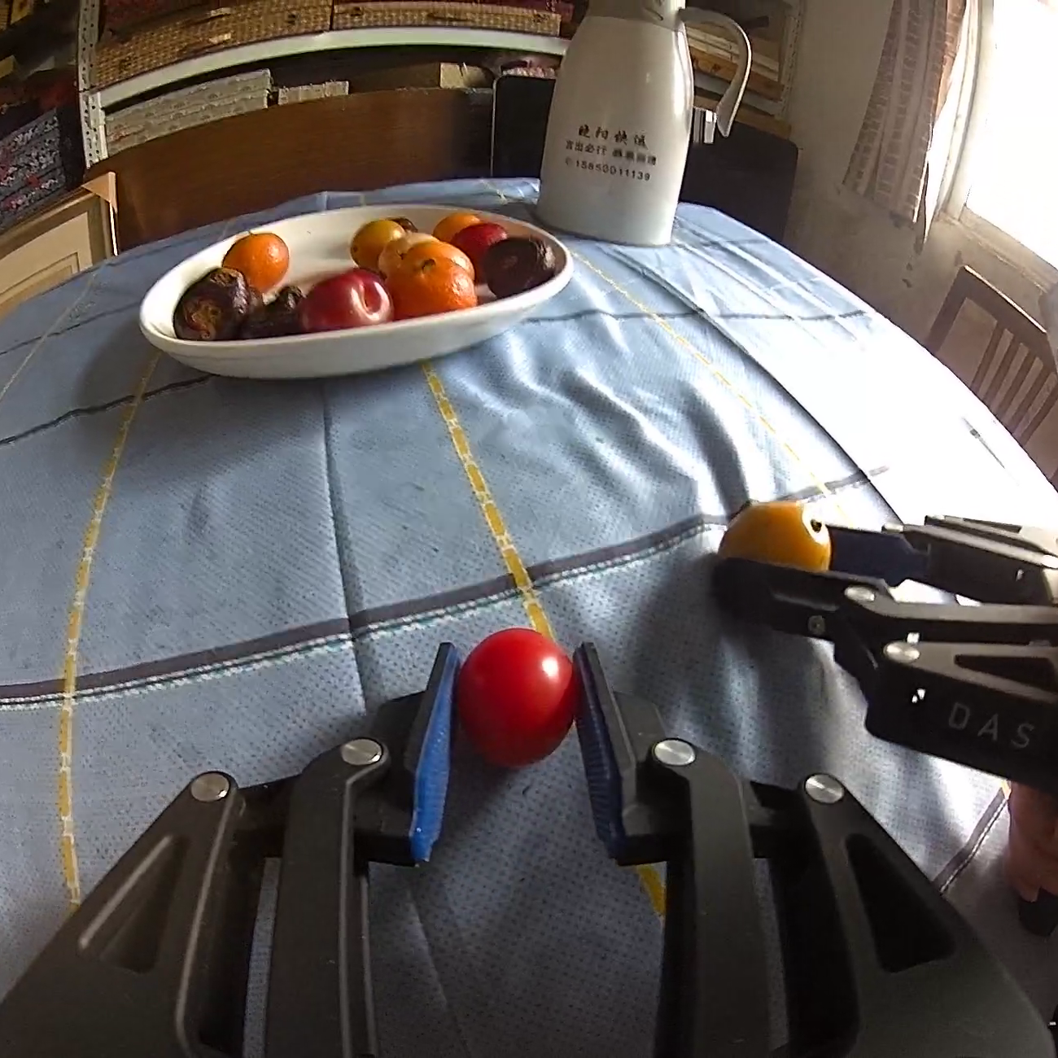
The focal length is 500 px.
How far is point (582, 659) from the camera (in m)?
0.113
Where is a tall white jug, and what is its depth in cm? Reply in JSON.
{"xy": [616, 121], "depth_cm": 31.6}
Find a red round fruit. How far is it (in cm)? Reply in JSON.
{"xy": [515, 695], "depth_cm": 10.2}
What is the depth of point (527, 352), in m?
0.243
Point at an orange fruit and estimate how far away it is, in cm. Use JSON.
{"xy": [774, 535], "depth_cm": 13.5}
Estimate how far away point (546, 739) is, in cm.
10.4
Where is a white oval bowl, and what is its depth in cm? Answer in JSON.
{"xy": [360, 345], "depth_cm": 17.7}
